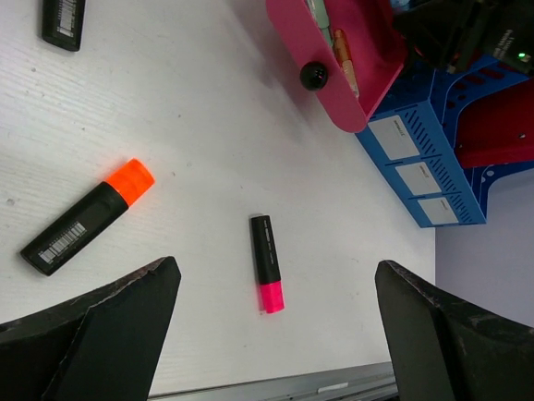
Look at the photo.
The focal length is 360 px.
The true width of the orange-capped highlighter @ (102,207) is 2.6 centimetres.
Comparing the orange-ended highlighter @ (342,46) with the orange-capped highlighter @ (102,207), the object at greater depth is the orange-ended highlighter.
